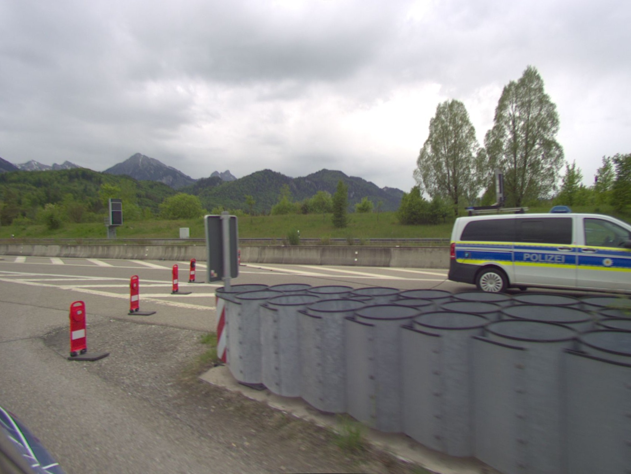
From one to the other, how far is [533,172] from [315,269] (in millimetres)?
30918

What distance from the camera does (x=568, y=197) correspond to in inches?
1918

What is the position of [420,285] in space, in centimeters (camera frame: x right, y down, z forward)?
(302, 136, 1120)

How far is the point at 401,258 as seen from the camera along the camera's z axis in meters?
17.0

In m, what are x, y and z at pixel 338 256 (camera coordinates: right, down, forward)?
(1.10, 0.90, 18.45)

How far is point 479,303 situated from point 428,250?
8.41m

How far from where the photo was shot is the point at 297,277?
13.6 meters

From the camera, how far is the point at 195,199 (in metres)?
73.5

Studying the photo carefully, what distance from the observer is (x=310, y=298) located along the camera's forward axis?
9252mm

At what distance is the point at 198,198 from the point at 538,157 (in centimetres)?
5703

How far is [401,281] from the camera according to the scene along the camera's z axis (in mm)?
12309

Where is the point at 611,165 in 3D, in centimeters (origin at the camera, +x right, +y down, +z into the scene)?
(3734, -880, 4828)

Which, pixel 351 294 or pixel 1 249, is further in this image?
pixel 1 249

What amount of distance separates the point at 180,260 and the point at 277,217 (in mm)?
33678

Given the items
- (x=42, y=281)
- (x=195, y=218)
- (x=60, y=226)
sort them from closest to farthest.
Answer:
(x=42, y=281), (x=195, y=218), (x=60, y=226)

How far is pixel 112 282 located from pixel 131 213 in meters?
62.6

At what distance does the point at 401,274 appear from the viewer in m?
14.2

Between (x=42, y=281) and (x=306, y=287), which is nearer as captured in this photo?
(x=306, y=287)

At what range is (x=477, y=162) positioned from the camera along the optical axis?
39.3 m

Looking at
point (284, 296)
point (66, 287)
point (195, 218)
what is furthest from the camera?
point (195, 218)

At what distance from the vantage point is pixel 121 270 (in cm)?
1761

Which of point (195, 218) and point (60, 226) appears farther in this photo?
point (60, 226)

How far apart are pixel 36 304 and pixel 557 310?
10.9 metres
